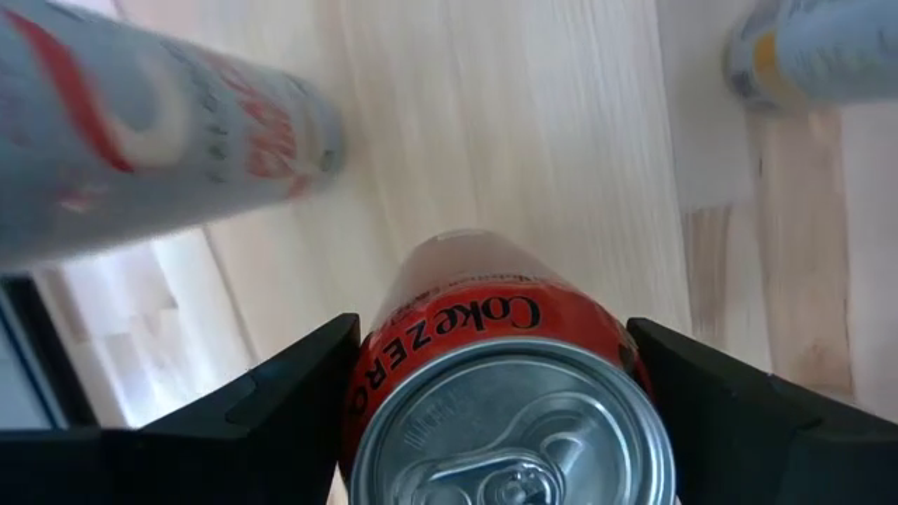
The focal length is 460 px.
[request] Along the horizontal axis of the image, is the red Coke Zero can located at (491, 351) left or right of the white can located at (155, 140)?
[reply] Right
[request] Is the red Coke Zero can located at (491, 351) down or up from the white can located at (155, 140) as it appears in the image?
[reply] Down
